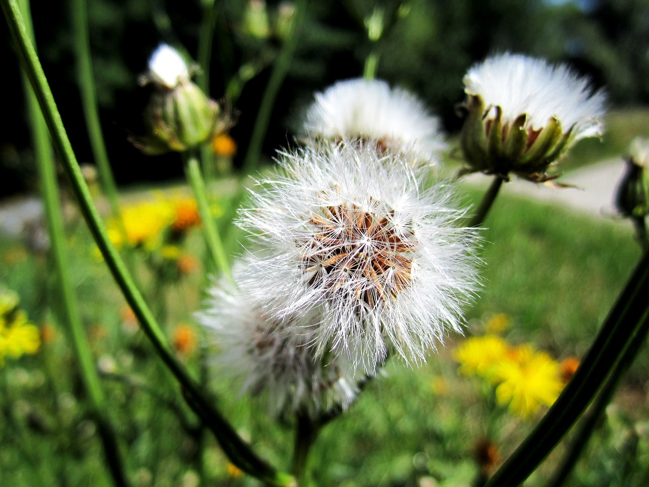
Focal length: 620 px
1. Guess how far the dandelion seed @ [361, 252] is from the lens. No need to be exact.
Looks like 8 cm.
2. I'd like the distance from the camera to the spot at pixel [410, 112]. No need to be exact.
It's 11 cm away.
3. What's the distance to the green stem @ [206, 215] from the camera position? No need to be exact.
Close to 10 cm.
4. What distance separates the spot at pixel [341, 97] from the camera? No need to be exact.
Looks like 11 cm.
5. I'd like to know the distance between the dandelion seed @ [361, 252] and the green stem @ [206, 215]. No need to be exact.
About 3 cm apart.
6. How far off is the spot at pixel [420, 234] from whoever took this picture? No need to be exact.
I'd estimate 8 cm.
